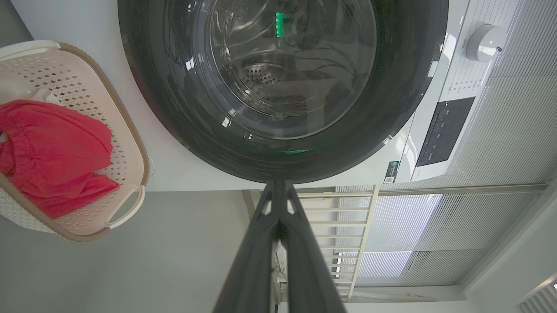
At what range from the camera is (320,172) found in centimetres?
46.3

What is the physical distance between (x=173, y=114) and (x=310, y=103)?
0.904 feet

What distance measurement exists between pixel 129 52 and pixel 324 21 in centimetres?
34.2

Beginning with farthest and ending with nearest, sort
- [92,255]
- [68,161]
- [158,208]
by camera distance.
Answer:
[158,208], [92,255], [68,161]

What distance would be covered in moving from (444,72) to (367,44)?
0.509ft

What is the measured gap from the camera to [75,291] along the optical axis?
1.441 ft

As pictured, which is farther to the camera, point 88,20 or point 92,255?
point 92,255

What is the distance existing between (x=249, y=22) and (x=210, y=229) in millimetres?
1062

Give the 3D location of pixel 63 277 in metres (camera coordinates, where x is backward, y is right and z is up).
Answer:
(-0.417, -0.455, -0.229)

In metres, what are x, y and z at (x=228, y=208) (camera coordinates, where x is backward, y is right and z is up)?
(-1.496, -0.362, -0.287)

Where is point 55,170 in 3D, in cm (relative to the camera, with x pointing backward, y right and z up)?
(-31.2, -35.0, -0.2)

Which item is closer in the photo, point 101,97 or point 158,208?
point 101,97

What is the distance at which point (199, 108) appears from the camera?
0.407m

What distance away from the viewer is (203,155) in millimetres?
449

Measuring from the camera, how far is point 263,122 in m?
0.476

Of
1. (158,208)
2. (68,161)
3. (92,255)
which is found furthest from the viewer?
(158,208)

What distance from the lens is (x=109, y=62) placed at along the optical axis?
0.380m

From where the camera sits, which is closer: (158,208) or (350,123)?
(350,123)

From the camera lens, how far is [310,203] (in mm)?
1880

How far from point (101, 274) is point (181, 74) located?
533mm

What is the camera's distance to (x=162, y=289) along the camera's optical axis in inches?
29.38

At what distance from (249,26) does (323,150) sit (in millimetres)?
279

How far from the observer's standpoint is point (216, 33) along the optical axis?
1.259 ft
